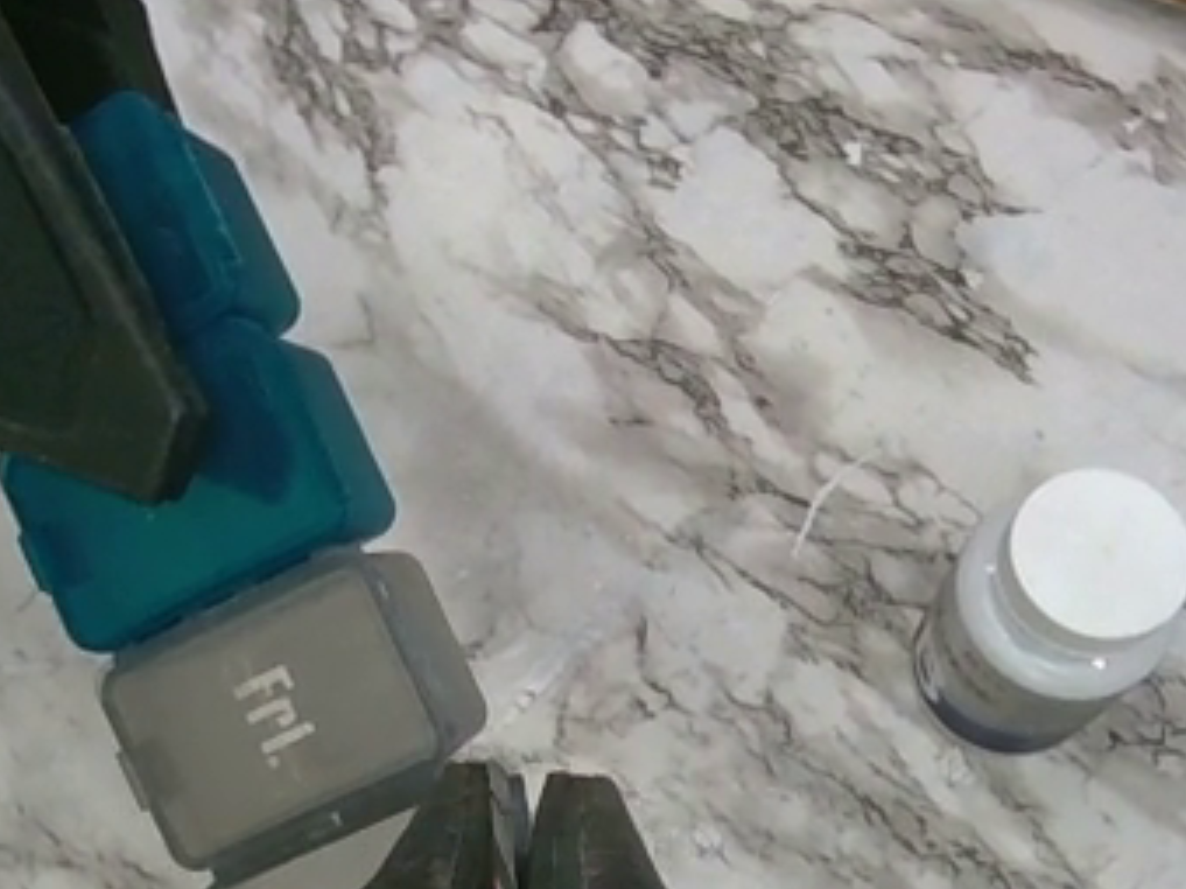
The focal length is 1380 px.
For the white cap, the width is 37 millimeters.
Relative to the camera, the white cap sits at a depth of 287 millimeters.
